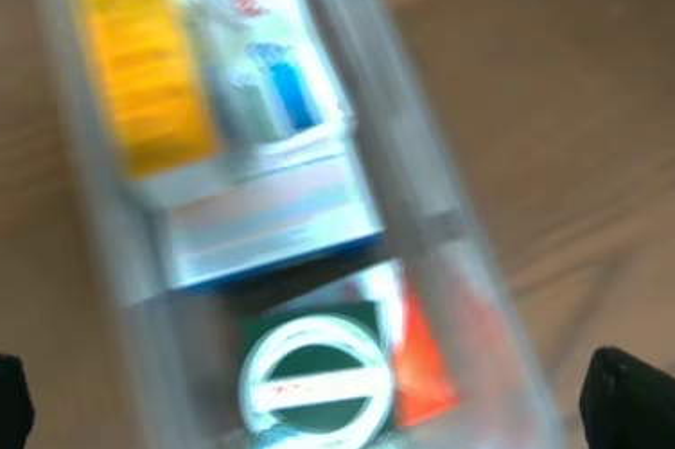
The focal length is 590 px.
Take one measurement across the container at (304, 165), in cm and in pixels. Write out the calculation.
Real span: about 19.8 cm
Edge pixels: (91, 224), (435, 130)
Apparent span = sqrt((435 - 91)^2 + (224 - 130)^2) = 357 px
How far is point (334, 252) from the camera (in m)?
0.289
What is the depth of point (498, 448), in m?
0.281
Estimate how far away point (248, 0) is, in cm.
29.0
